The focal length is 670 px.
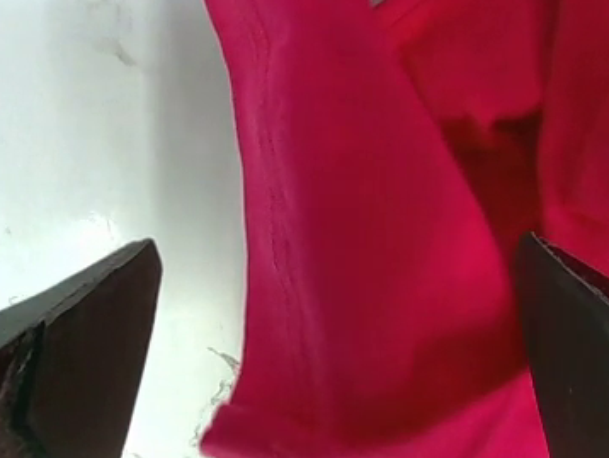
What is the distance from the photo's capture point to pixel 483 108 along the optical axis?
0.187m

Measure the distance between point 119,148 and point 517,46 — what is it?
0.441 feet

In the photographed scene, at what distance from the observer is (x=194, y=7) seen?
0.736 feet

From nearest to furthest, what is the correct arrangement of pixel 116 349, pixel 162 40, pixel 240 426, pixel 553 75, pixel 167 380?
pixel 116 349 < pixel 240 426 < pixel 553 75 < pixel 162 40 < pixel 167 380

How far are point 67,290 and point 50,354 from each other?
1.9 centimetres

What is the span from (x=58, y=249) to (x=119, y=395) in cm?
12.1

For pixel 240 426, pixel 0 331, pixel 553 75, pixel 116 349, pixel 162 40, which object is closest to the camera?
pixel 0 331

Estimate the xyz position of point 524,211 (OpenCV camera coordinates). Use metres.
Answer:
(0.064, -0.005, 0.192)

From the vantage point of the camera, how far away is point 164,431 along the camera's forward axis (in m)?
0.249

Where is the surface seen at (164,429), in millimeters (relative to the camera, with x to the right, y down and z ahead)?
(-50, 71, 248)

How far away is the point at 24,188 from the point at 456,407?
0.528 feet

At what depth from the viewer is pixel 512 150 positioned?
19.5cm

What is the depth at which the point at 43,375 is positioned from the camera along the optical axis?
95 millimetres

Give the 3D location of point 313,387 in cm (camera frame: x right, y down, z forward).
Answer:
(0.2, 3.3, 14.4)

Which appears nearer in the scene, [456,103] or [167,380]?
[456,103]

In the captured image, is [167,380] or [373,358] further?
[167,380]

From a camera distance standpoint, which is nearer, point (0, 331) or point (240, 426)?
point (0, 331)

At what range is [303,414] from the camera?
14.5 cm

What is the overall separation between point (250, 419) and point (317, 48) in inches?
3.22

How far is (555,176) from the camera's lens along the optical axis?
18.4 centimetres

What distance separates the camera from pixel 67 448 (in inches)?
4.07

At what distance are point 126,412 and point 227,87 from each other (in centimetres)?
13.0

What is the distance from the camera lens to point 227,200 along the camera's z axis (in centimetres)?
23.7
